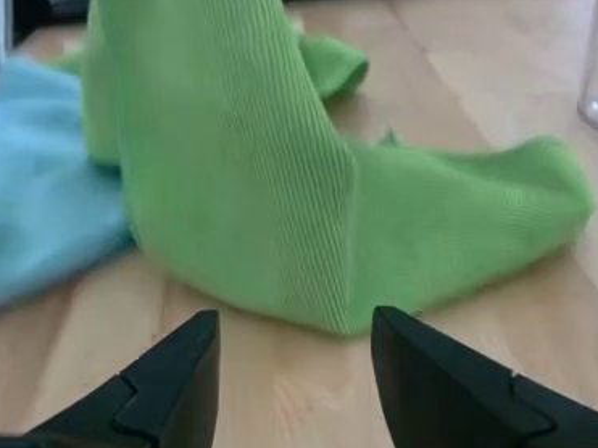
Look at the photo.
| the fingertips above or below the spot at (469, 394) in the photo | above |
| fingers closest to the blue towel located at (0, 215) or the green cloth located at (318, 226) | the green cloth |
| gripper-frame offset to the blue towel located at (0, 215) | 14.2 cm left, then 3.0 cm down, then 16.9 cm forward |
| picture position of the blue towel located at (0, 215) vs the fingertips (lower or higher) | higher |
